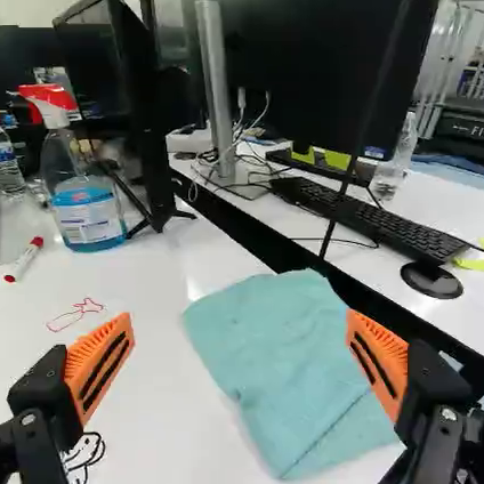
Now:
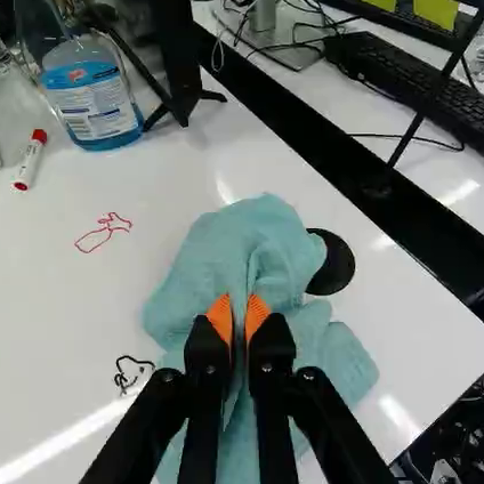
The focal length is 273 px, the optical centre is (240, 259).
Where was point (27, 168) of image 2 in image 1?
[20, 265]
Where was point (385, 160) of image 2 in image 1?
[317, 254]
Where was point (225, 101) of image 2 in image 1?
[195, 218]
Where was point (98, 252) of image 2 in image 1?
[67, 331]
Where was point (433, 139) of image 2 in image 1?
[354, 241]
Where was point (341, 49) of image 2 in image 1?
[283, 187]
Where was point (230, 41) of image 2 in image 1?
[201, 182]
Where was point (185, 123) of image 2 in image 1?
[160, 231]
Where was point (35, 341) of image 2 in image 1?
out of view
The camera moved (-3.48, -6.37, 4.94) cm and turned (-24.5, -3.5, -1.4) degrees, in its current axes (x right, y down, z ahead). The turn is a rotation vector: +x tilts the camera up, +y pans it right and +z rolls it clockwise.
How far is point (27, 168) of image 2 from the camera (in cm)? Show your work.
In image 1: (20, 265)
Lens distortion: small
Without the rotation = (20, 265) rotated by (24.5, 3.5, 1.4) degrees = (30, 139)
Parallax in y = 139 - 168 = -29 px
Pixels from centre = 139 - 259 = -120 px
Depth = (focal length · move down - pixels from centre · move ahead) / parallax = (273 · (-6.37) - (-120) · 4.94) / (-29) = (-1739.01 - (-592.8)) / (-29) = -1146.21 / (-29) = 39.5 cm
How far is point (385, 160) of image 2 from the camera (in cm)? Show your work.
In image 1: (317, 254)
Lens distortion: small
Without the rotation = (317, 254) rotated by (24.5, 3.5, 1.4) degrees = (347, 129)
Parallax in x = 347 - 385 = -38 px
Pixels from centre = 347 - 240 = 107 px
Depth = (focal length · move right - pixels from centre · move ahead) / parallax = (273 · (-3.48) - 107 · 4.94) / (-38) = (-950.04 - 528.58) / (-38) = -1478.62 / (-38) = 38.9 cm
